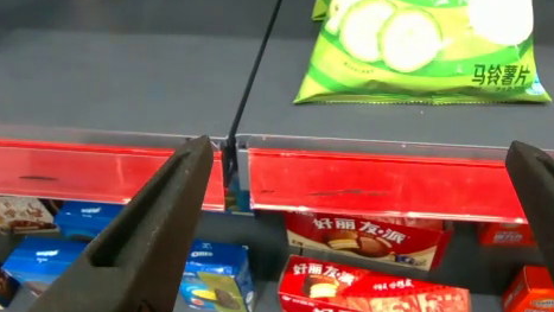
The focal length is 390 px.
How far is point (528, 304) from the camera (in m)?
0.54
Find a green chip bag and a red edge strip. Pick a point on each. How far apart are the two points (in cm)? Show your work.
Green chip bag: pixel (425, 39), depth ≈ 24.3 cm
Red edge strip: pixel (349, 184), depth ≈ 25.1 cm
Gap in the image plane ≈ 10.3 cm
Depth gap = 25.1 - 24.3 = 0.8 cm
Straight-line distance = √(gap in the image plane² + depth gap²) = √(10.3² + 0.8²) = 10.3 cm
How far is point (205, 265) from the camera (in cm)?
51.5
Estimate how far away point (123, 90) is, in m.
0.29
